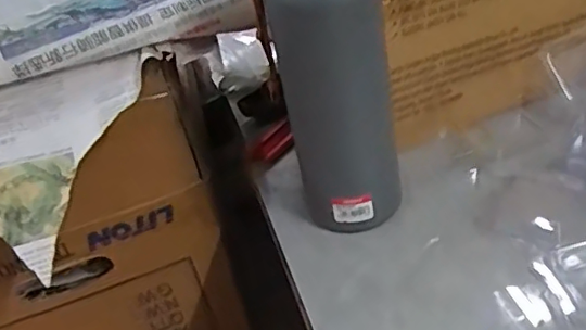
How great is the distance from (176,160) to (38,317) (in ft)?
0.72

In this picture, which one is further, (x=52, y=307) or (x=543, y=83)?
(x=52, y=307)

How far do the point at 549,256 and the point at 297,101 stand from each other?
0.735 feet

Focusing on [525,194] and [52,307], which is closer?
[525,194]

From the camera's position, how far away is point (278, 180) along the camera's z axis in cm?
59.9

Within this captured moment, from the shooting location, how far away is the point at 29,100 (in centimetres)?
50.0

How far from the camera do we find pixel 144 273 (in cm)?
67.0

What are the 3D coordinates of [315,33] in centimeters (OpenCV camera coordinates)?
(1.6, -9.4, 43.4)

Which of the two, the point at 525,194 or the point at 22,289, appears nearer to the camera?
the point at 525,194

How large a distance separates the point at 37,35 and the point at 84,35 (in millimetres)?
37

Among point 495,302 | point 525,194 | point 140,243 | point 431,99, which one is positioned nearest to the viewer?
point 495,302

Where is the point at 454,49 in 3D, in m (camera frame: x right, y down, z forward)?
(0.150, -0.108, 0.558)

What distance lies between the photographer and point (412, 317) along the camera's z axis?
445 millimetres

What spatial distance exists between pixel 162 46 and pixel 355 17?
0.607ft

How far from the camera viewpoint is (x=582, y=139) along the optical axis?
0.56 meters

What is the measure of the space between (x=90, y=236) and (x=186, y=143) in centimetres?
12.6

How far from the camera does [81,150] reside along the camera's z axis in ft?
1.52

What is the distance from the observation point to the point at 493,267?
0.46 m

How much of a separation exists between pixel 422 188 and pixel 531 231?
0.10 metres

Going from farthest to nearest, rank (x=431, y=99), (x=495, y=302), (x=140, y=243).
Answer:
(x=140, y=243), (x=431, y=99), (x=495, y=302)

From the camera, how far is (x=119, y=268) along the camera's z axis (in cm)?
65.8

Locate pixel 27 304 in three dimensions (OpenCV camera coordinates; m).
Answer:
(-0.261, 0.137, 0.661)

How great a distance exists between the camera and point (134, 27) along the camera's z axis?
1.684 ft
